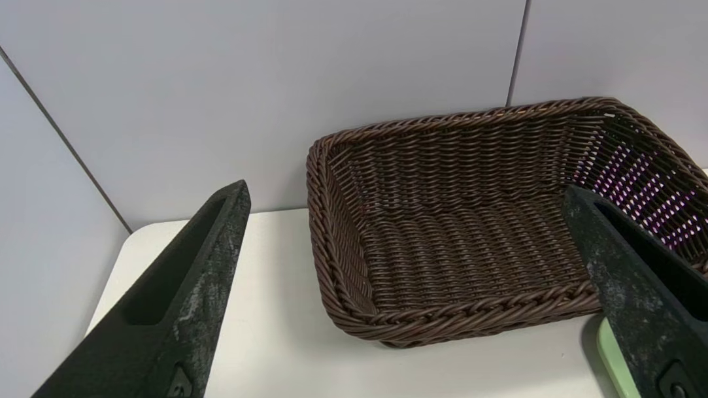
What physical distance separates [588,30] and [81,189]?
1.539 feet

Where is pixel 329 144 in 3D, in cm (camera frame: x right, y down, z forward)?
(-2.1, -4.6, 36.4)

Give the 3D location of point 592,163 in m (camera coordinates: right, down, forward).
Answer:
(0.230, -0.035, 0.395)

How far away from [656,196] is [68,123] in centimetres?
50.2

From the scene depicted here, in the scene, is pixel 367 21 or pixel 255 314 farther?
pixel 255 314

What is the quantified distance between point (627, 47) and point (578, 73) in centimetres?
4.2

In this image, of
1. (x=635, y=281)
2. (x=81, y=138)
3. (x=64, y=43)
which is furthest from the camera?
(x=81, y=138)

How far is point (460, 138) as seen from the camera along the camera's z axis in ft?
1.25

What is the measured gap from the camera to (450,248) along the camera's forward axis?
0.39 m

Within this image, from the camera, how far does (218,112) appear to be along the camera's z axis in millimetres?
376

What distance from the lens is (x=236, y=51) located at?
33.8 centimetres

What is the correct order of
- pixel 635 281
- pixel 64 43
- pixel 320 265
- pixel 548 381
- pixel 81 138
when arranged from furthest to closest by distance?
pixel 81 138, pixel 64 43, pixel 548 381, pixel 320 265, pixel 635 281

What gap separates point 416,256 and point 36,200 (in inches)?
12.56

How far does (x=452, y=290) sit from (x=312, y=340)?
126mm

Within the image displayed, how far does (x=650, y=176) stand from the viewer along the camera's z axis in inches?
13.39

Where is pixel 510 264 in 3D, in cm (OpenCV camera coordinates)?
(14.1, 5.9, 37.0)

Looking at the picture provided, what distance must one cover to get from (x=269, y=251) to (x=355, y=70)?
0.638ft

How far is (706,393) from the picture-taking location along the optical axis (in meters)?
0.07

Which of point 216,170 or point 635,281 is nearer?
point 635,281

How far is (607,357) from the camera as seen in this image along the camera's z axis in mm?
303

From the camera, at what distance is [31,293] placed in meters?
0.33

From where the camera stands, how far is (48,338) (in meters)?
0.34

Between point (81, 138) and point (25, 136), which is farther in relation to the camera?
point (81, 138)
